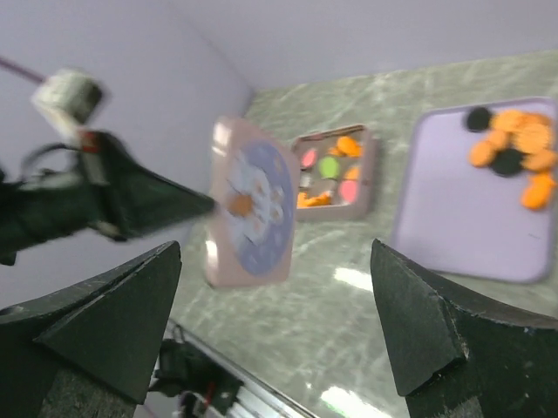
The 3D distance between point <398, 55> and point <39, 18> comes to 73 centimetres.
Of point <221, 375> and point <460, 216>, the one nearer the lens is point <460, 216>.
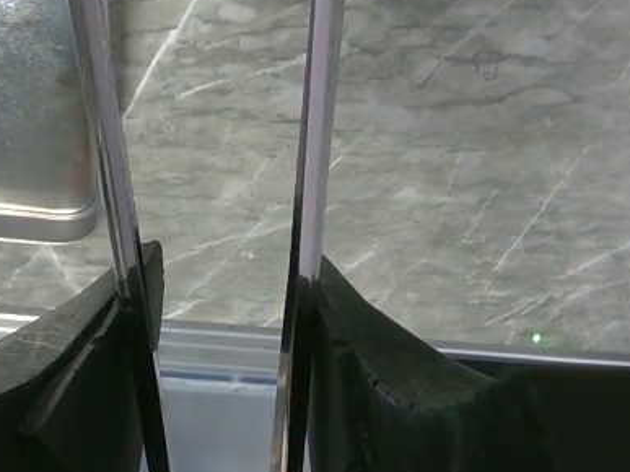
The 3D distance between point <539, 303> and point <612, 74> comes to 16 centimetres.
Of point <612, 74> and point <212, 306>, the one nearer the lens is point <612, 74>.
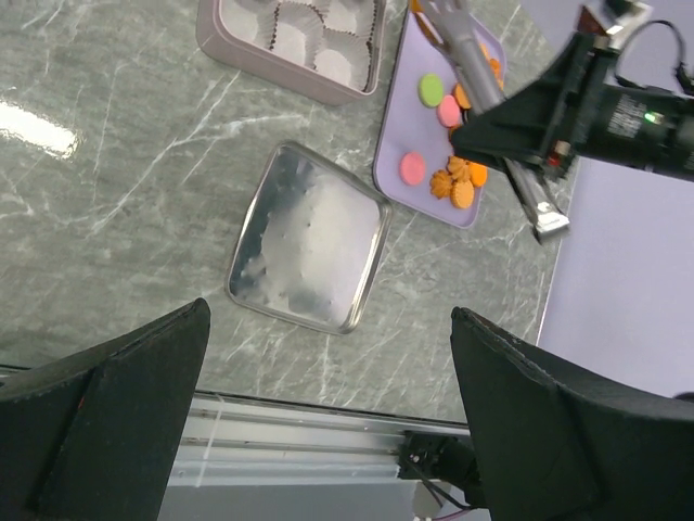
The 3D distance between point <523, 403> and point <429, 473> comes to 63 centimetres.
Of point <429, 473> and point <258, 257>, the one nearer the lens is point <258, 257>.
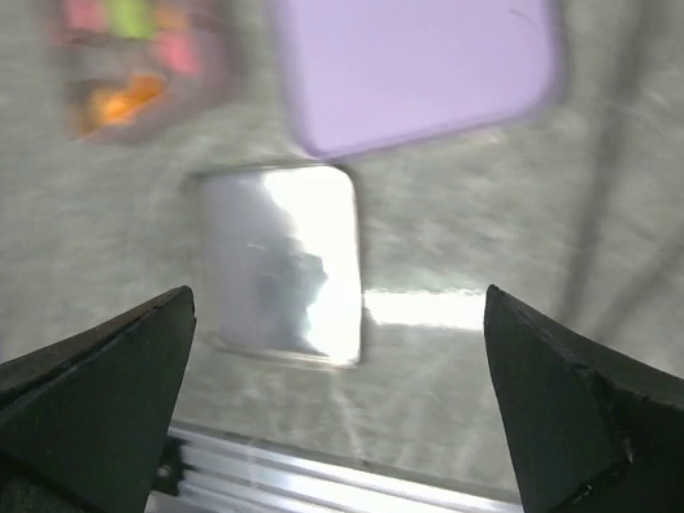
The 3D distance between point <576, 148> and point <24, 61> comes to 64 centimetres.
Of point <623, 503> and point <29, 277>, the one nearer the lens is point <623, 503>.
